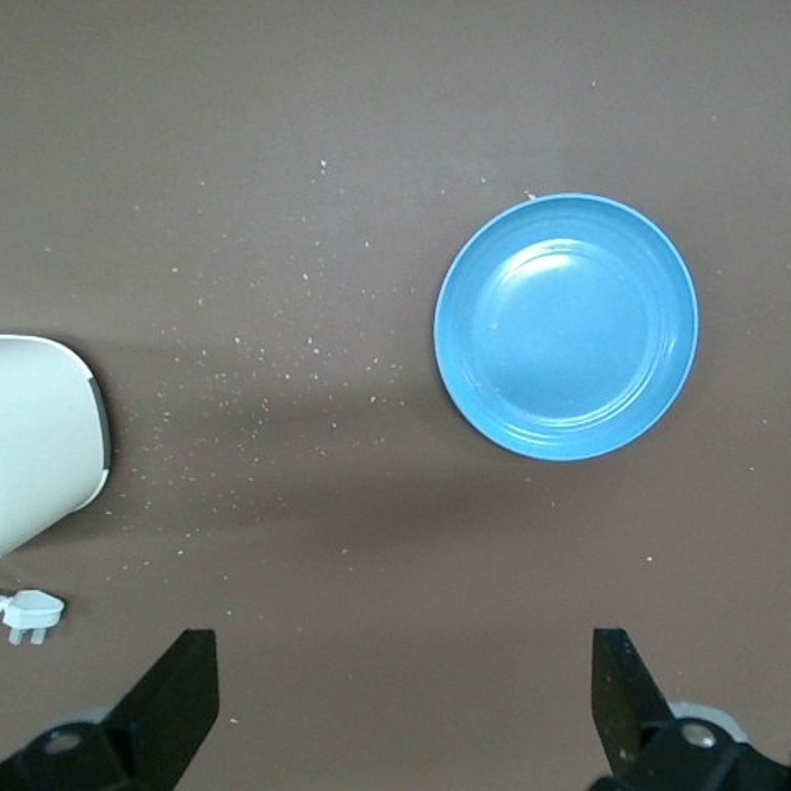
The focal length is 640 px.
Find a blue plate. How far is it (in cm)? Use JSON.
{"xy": [567, 312], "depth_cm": 49.0}
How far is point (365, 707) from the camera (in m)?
0.549
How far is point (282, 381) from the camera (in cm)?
49.1
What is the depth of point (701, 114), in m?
0.478
